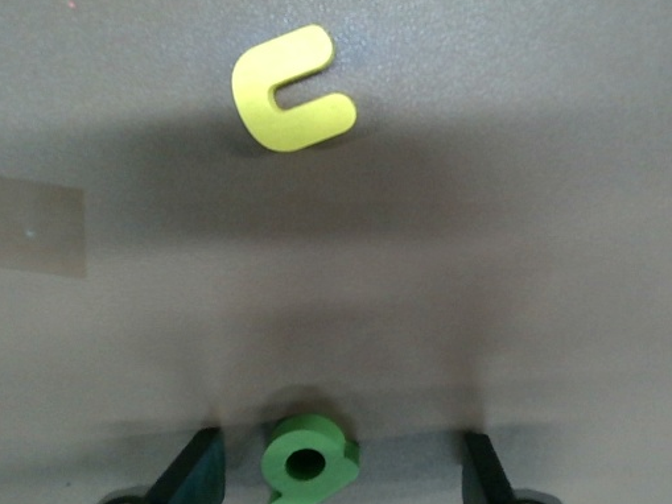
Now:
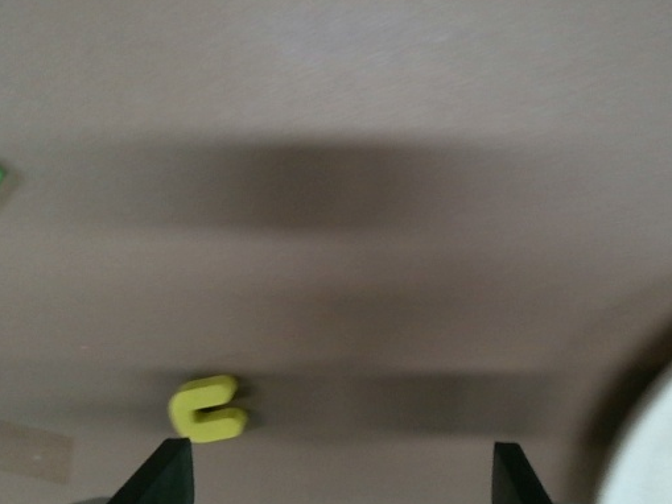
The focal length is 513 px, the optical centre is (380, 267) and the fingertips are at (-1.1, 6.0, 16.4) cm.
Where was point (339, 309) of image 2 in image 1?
out of view
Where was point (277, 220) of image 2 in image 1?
out of view
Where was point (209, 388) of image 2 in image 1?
[298, 34]
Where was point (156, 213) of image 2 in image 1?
out of view
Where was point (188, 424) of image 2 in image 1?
[266, 112]
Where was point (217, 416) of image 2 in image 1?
[313, 99]
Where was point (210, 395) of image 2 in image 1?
[300, 47]
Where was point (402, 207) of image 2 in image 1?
out of view
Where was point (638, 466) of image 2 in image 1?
out of view
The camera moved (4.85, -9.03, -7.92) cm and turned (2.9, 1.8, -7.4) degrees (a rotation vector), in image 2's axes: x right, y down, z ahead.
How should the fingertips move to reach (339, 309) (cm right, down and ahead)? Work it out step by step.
Match in image 1: out of view, so can't triangulate
Estimated depth ≈ 18.9 cm
Right of the camera = (x − centre x) × depth ÷ focal length = (339 − 380) × 18.9 ÷ 513 = -1.5 cm
Down from the camera = (y − centre y) × depth ÷ focal length = (309 − 267) × 18.9 ÷ 513 = 1.5 cm
From the fingertips = (right, down, depth) − fingertips = (-1.5, 1.5, 18.9) − (-1.1, 6.0, 16.4) = (-0.4, -4.5, 2.5) cm
Would the fingertips close on that exact spot? no
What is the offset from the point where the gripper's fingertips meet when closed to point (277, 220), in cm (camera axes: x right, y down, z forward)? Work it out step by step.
Match in image 1: out of view, so can't triangulate
Estimated depth ≈ 18.0 cm
Right of the camera = (x − centre x) × depth ÷ focal length = (277 − 380) × 18.0 ÷ 513 = -3.6 cm
Down from the camera = (y − centre y) × depth ÷ focal length = (220 − 267) × 18.0 ÷ 513 = -1.6 cm
From the fingertips = (right, down, depth) − fingertips = (-3.6, -1.6, 18.0) − (-1.1, 6.0, 16.4) = (-2.5, -7.6, 1.6) cm
Would the fingertips close on that exact spot? no
